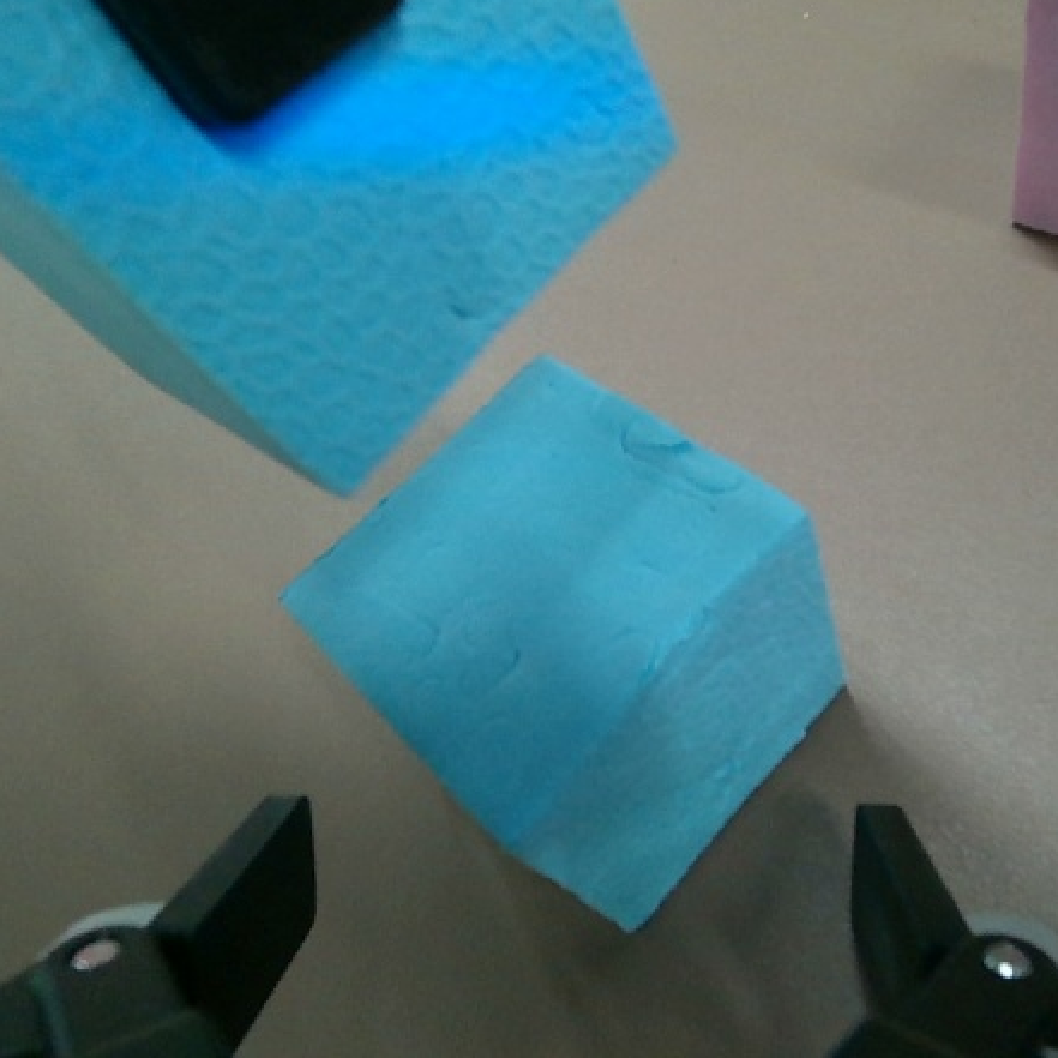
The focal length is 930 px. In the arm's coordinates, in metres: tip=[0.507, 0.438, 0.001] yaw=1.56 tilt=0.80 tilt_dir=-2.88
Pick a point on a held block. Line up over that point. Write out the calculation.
Held block: at (361, 219)
Going straight down, the gripper lands at: (592, 823)
Error right in the picture ≈ 0.005 m, ignoring height (the point only appears left of the landing spot because of the viewpoint)
Error up in the picture ≈ 0.038 m
Picture right, in the arm's axes = (cos(yaw), sin(yaw)) = (cos(1.56), sin(1.56)) = (0.011, 1.000)
Picture up, in the arm's axes = (-sin(yaw), cos(yaw)) = (-1.000, 0.011)
Move = error right × picture right + error up × picture up = 0.005 × (0.011, 1.000) + 0.038 × (-1.000, 0.011) = (-0.038, 0.005) m
New position = tip + move = (0.507, 0.438) + (-0.038, 0.005) = (0.469, 0.443) m
Length of the move = √((-0.038)² + 0.005²) = 0.038 m
Lined up already (within 0.02 m)? 0.038 ≥ 0.02, so no
